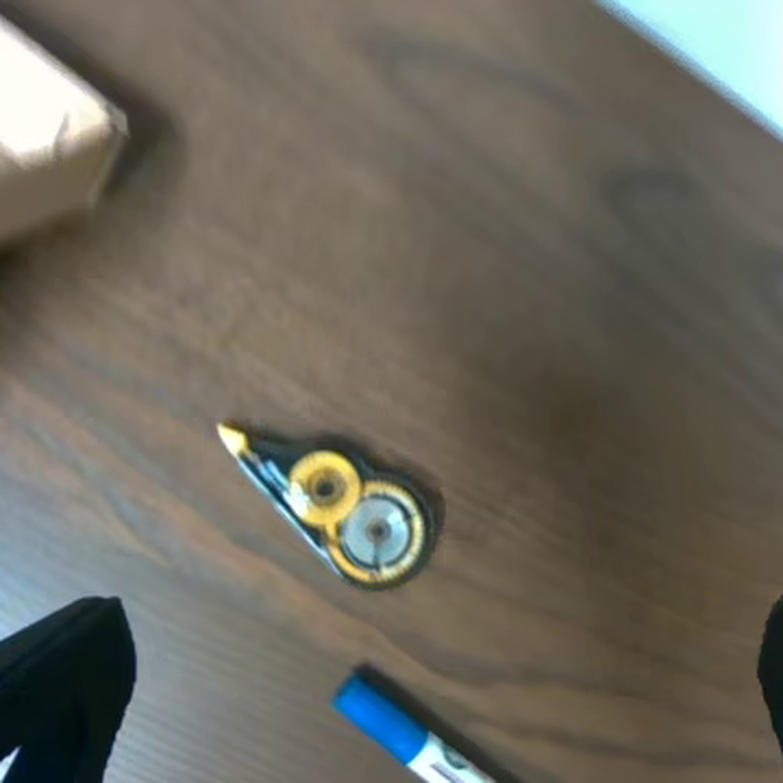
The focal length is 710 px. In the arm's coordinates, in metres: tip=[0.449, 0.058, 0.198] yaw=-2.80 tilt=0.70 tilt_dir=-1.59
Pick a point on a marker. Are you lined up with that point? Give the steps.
Marker: pixel (414, 747)
Where the gripper would land if lowered vertically: (296, 579)
Error right in the image: about 0.047 m
Error up in the image: about -0.063 m
Image right, in the arm's axes = (cos(yaw), sin(yaw)) = (cos(-2.80), sin(-2.80)) = (-0.942, -0.335)
Image up, in the arm's axes = (-sin(yaw), cos(yaw)) = (0.335, -0.942)
Move = error right * image right + error up * image up = 0.047 * (-0.942, -0.335) + (-0.063) * (0.335, -0.942) = (-0.065, 0.044) m
Target = tip + move = (0.449, 0.058) + (-0.065, 0.044) = (0.384, 0.102) m
Length of the move = sqrt((-0.065)^2 + 0.044^2) = 0.078 m
Lined up (within 0.02 m)? 0.078 >= 0.02, so no
